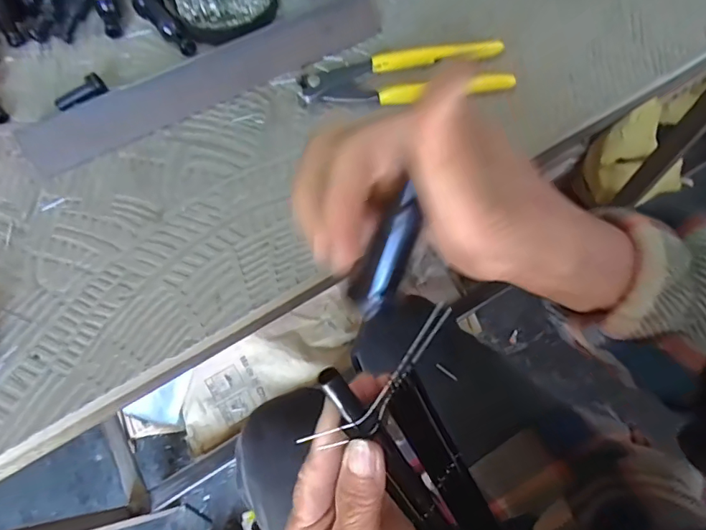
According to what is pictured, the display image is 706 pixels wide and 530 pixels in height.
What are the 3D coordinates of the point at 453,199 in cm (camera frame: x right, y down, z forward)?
(3.5, -2.3, 16.4)

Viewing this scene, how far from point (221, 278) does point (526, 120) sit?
0.831ft

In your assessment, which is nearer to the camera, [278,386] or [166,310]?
[166,310]

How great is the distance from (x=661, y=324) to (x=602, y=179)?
95.8cm

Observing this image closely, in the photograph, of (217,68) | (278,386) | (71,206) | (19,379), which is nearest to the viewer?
(19,379)

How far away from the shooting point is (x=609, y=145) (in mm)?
1020

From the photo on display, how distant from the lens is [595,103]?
364 millimetres

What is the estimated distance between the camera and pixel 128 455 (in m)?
0.915

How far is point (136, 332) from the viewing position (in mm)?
308

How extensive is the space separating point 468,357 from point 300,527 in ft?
1.111

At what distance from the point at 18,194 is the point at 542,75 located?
407 mm

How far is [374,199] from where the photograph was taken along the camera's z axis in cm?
18.8

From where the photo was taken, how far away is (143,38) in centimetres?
41.2

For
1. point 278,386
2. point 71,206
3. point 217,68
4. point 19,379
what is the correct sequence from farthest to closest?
point 278,386, point 217,68, point 71,206, point 19,379

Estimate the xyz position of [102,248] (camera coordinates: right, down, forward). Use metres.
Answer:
(-0.170, -0.012, 0.333)

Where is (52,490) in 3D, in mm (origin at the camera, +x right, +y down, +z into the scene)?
(-638, 480, 1043)

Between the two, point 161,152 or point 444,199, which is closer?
point 444,199

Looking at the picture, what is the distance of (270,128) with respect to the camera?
0.362m

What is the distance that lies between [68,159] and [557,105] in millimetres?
371

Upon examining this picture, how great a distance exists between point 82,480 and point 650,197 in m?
1.392

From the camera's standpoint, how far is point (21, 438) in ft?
0.941

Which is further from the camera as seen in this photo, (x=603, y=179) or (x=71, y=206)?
(x=603, y=179)

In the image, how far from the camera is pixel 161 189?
1.150 feet
